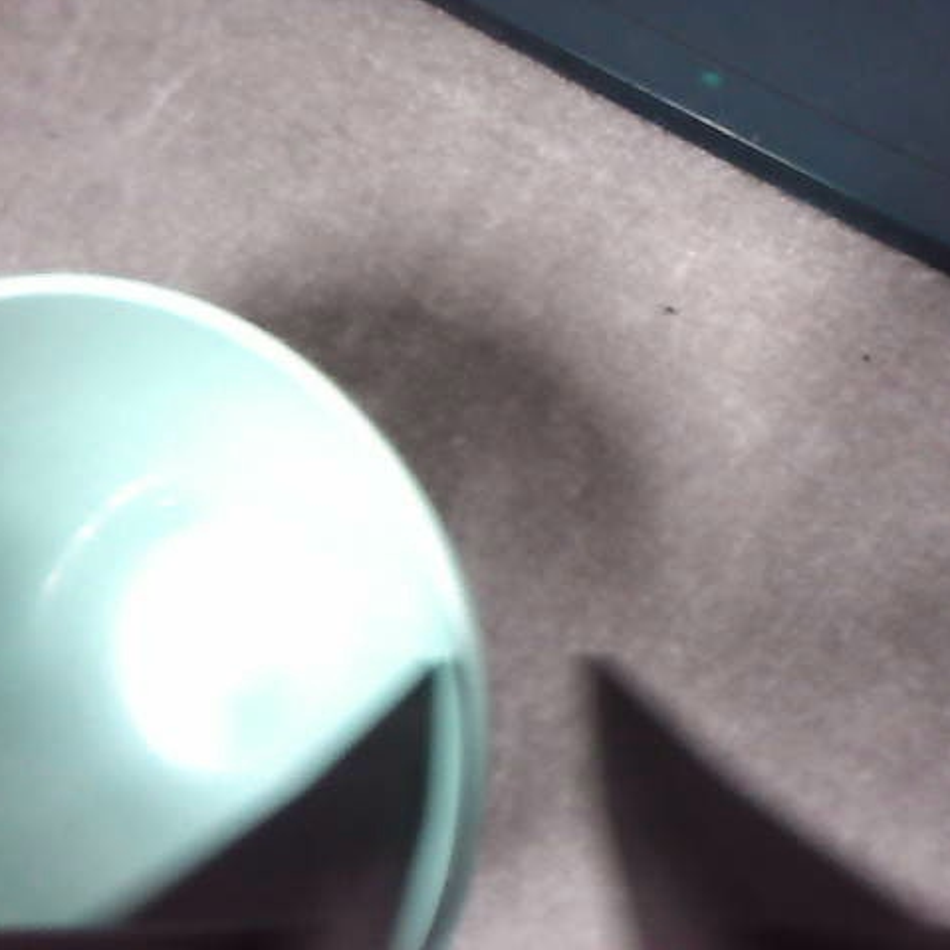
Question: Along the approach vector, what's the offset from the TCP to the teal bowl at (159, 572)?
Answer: Roughly 1.5 in ahead of the tips.

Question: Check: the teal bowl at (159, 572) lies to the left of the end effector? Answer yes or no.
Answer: yes

